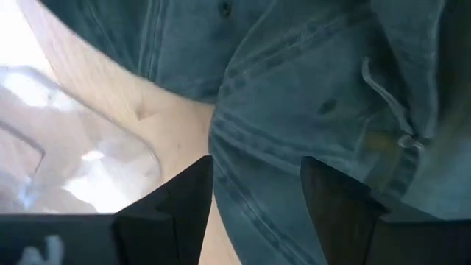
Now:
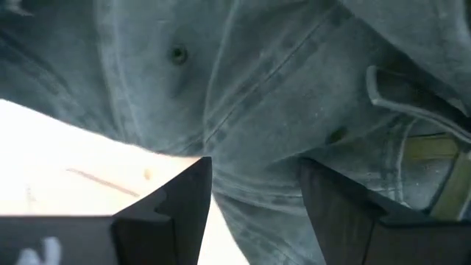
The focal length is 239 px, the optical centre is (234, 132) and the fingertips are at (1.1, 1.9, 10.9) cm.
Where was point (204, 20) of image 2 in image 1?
out of view
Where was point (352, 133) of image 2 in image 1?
[340, 108]
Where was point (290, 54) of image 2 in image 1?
[312, 36]
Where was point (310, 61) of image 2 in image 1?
[324, 45]
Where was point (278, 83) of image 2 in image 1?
[297, 54]
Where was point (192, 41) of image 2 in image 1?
[237, 3]
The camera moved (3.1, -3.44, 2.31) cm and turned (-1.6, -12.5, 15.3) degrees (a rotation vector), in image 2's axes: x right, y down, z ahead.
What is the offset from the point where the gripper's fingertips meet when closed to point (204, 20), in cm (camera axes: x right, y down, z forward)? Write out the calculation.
In image 1: out of view, so can't triangulate
Depth by eye ≈ 9.8 cm
Right of the camera = (x - centre x) · depth / focal length = (204 - 234) · 9.8 / 239 = -1.2 cm
Down from the camera = (y - centre y) · depth / focal length = (20 - 132) · 9.8 / 239 = -4.6 cm
Offset = (right, down, depth) - fingertips = (-1.2, -4.6, 9.8) - (1.1, 1.9, 10.9) = (-2.3, -6.5, -1.1) cm
Between the fingers? no
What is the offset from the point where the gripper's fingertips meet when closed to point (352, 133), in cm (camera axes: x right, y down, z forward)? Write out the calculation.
In image 1: (340, 108)
Lens distortion: small
Corrected for the turn = (340, 108) rotated by (1.6, 12.5, -15.3) degrees = (397, 59)
Parallax in y = 59 - 133 = -74 px
Pixels from centre = 59 - 132 = -73 px
Depth = (focal length · move down - pixels from centre · move ahead) / parallax = (239 · (-3.44) - (-73) · 2.31) / (-74) = (-822.16 - (-168.63)) / (-74) = -653.53 / (-74) = 8.8 cm
Right of the camera = (x - centre x) · depth / focal length = (352 - 234) · 8.8 / 239 = 4.3 cm
Down from the camera = (y - centre y) · depth / focal length = (133 - 132) · 8.8 / 239 = 0.0 cm
Offset = (right, down, depth) - fingertips = (4.3, 0.0, 8.8) - (1.1, 1.9, 10.9) = (3.2, -1.9, -2.1) cm
Between the fingers? no
